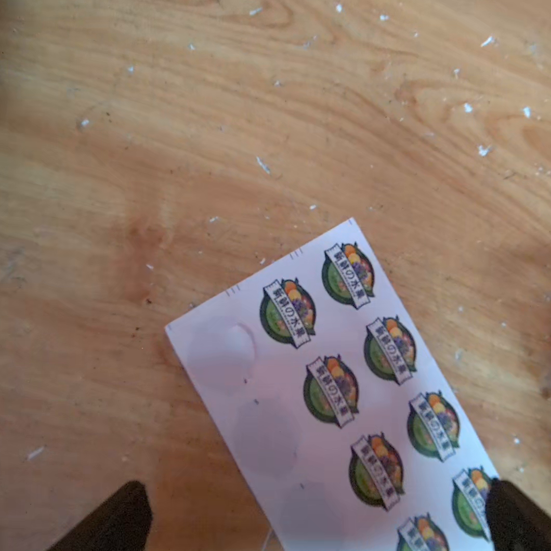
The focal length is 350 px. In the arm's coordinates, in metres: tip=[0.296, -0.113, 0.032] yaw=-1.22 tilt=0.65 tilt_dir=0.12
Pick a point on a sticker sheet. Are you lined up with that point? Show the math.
Sticker sheet: at (338, 421)
Going straight down, the gripper lands at: (303, 475)
Offset right in the image ≈ 0.012 m
Offset up in the image ≈ 0.016 m
Image right, in the arm's axes = (cos(yaw), sin(yaw)) = (cos(-1.22), sin(-1.22)) = (0.344, -0.939)
Image up, in the arm's axes = (-sin(yaw), cos(yaw)) = (0.939, 0.344)
Move = offset right × image right + offset up × image up = 0.012 × (0.344, -0.939) + 0.016 × (0.939, 0.344) = (0.019, -0.006) m
New position = tip + move = (0.296, -0.113) + (0.019, -0.006) = (0.315, -0.119) m
Distance to move = √(0.019² + (-0.006)²) = 0.01992 m
Lined up (within 0.02 m)? 0.01992 < 0.02, so yes
